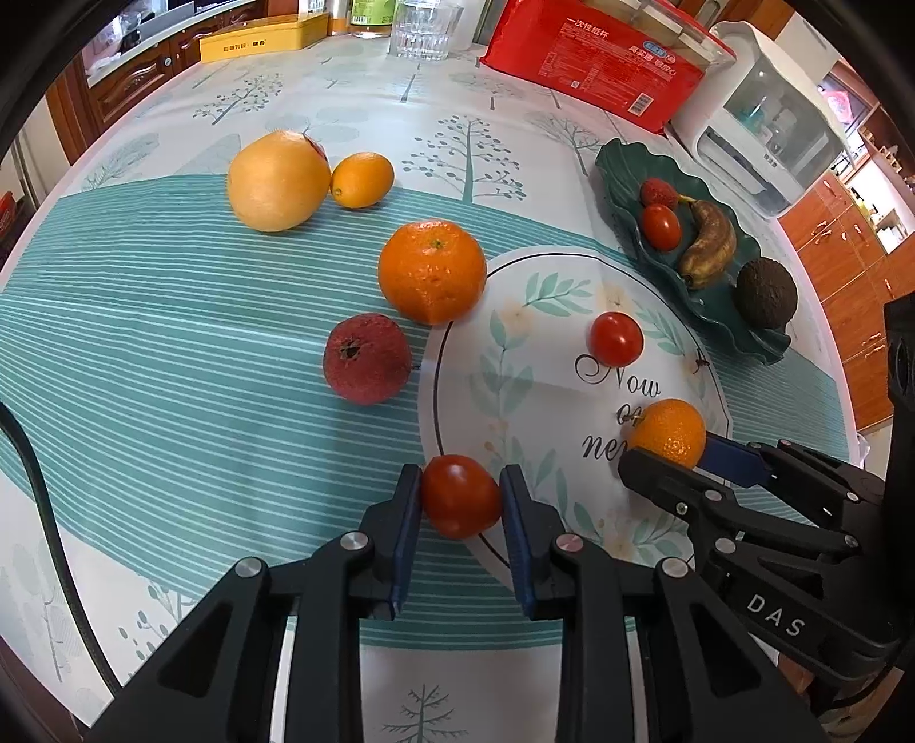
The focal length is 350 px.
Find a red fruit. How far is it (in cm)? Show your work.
Location: (366, 352)
Endpoints: (323, 373), (408, 345)
Apparent span = √((408 - 323)² + (373 - 345)²) = 89 px
Actual span ≈ 3.2 cm
Depth = focal length × actual span / apparent span = 350 × 3.2 / 89 = 12.6 cm
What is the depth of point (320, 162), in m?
0.133
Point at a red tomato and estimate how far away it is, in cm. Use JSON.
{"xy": [462, 501], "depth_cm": 10.8}
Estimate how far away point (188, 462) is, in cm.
11.0
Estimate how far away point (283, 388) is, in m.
0.131
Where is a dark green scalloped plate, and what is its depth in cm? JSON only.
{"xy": [624, 166], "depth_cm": 24.0}
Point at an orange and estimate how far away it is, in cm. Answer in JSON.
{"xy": [430, 264], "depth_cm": 12.7}
